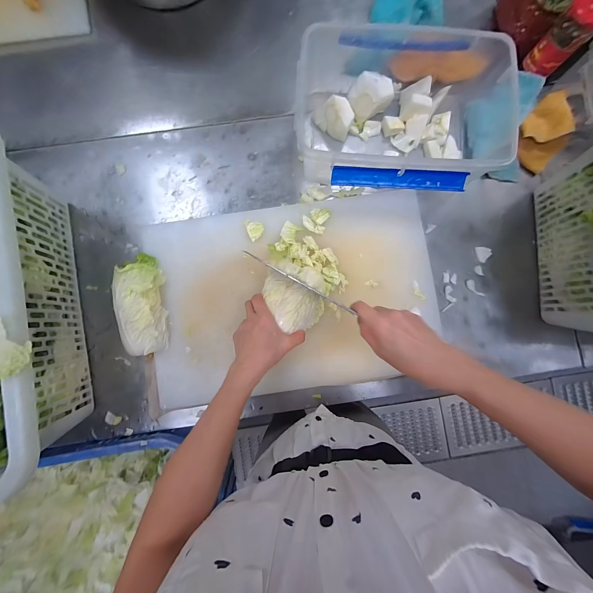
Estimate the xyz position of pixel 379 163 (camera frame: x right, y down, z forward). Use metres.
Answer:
(0.138, -0.221, 0.422)

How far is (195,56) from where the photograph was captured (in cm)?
55.2

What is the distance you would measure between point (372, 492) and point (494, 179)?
62.3cm

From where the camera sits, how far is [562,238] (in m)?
0.454

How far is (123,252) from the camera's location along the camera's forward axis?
51.1 cm

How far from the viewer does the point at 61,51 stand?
0.549 metres

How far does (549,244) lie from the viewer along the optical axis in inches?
19.23

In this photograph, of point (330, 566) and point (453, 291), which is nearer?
point (330, 566)

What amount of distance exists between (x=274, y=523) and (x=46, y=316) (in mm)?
444

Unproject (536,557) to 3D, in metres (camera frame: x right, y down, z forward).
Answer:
(0.153, 0.167, 0.162)

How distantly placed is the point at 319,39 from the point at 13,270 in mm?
602

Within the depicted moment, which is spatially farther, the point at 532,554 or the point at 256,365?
the point at 256,365

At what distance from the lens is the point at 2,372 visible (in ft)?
1.015

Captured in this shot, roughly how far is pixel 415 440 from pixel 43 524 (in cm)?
139.0

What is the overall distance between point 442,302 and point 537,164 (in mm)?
366

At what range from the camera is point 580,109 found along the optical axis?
48.4 cm

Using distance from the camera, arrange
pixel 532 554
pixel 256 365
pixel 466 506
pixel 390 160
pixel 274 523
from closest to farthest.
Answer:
1. pixel 532 554
2. pixel 466 506
3. pixel 274 523
4. pixel 256 365
5. pixel 390 160

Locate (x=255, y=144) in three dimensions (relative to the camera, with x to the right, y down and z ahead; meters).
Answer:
(-0.084, -0.313, 0.525)

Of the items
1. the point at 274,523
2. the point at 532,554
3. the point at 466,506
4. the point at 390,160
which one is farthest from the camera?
the point at 390,160

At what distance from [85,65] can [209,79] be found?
0.275 metres

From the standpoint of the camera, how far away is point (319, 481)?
0.284 m

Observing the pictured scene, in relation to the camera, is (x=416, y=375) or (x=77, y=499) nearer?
(x=416, y=375)

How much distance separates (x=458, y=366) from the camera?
0.262 meters
